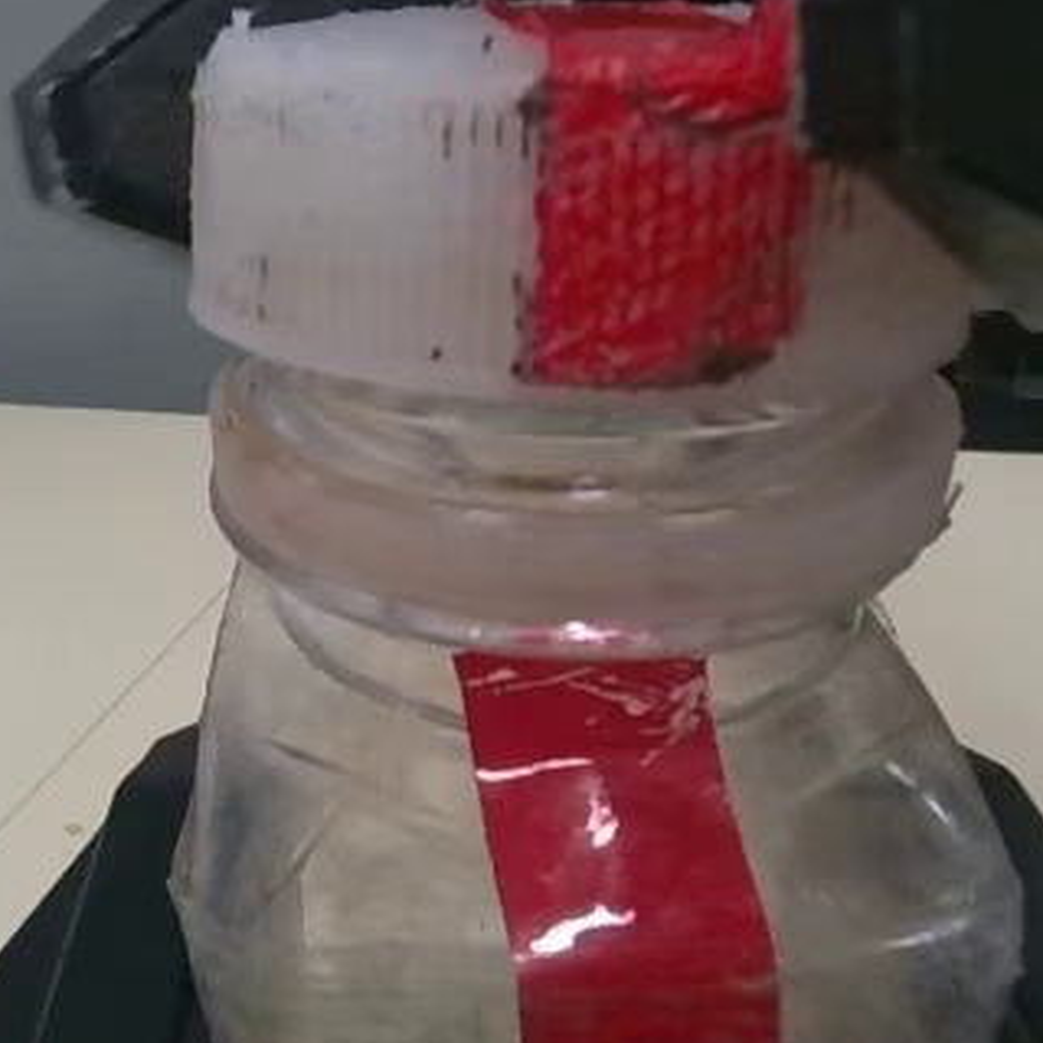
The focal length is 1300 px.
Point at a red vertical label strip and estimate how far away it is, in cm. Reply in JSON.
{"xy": [642, 953], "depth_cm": 5.7}
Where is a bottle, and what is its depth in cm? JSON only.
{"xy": [599, 390], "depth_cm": 5.8}
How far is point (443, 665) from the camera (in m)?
0.062
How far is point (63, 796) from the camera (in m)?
0.407
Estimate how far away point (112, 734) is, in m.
0.435
